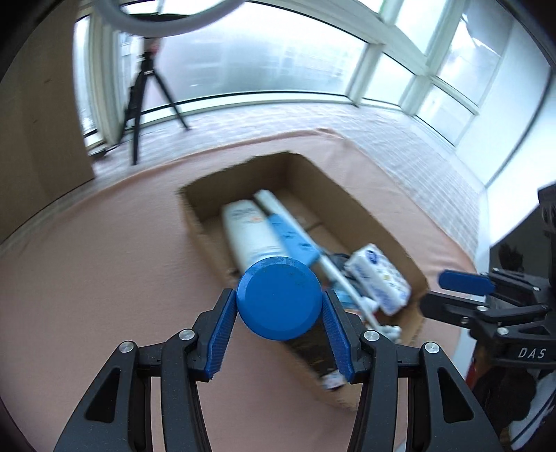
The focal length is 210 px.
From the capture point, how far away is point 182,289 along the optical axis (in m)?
0.205

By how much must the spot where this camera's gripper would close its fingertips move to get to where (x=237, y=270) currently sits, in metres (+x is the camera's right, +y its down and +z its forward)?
(-0.044, 0.002, 0.094)

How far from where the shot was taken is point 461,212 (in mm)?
471

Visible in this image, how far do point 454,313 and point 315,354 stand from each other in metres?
0.119

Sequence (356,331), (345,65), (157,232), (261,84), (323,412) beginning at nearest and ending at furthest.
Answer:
(356,331) < (323,412) < (157,232) < (261,84) < (345,65)

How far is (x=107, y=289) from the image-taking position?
17.8 centimetres

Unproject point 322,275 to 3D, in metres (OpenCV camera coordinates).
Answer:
(0.048, 0.042, 0.228)

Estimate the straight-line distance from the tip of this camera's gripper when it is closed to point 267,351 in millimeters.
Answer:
98

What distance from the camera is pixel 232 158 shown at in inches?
13.47

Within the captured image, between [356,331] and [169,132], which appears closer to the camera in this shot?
[356,331]

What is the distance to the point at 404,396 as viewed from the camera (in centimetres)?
17.3

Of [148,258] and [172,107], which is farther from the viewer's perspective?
[172,107]

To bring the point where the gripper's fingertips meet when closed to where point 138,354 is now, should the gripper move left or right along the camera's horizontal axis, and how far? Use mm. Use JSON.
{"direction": "left", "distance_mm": 56}

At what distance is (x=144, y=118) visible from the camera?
0.360m

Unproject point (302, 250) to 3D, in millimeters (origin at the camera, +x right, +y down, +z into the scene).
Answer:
(24, 14, 216)

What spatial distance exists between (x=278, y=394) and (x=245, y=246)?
15.1cm

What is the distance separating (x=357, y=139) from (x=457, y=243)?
378 mm

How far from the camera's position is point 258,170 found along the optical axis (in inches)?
10.33

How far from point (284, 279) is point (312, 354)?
97 mm

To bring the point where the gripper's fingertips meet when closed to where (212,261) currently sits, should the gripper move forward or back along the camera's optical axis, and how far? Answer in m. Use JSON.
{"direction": "forward", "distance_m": 0.064}

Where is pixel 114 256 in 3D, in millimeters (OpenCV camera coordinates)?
(-198, 23, 201)

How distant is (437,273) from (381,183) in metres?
0.217

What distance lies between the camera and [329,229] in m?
0.289

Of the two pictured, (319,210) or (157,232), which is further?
(319,210)

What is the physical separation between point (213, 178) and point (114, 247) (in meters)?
0.154

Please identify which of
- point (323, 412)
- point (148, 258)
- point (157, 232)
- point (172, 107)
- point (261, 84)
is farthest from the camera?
point (261, 84)

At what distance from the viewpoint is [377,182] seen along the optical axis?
40.3 cm
